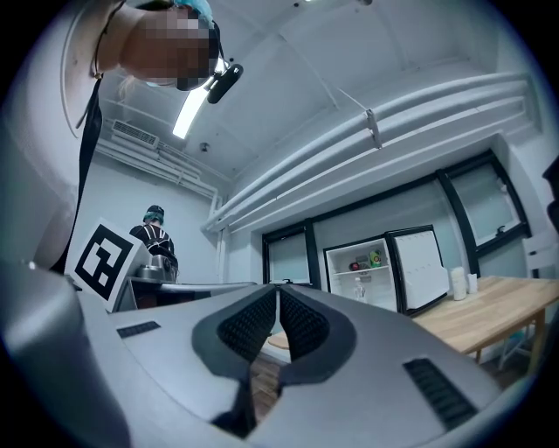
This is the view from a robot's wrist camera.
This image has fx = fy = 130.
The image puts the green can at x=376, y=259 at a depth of 69 centimetres.
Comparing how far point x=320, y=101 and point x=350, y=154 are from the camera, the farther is point x=320, y=101.
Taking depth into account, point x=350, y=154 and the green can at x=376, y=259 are 90 centimetres apart.
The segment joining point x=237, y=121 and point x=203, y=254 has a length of 242 centimetres.
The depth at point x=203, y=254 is 227 centimetres.
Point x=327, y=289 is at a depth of 137 centimetres.
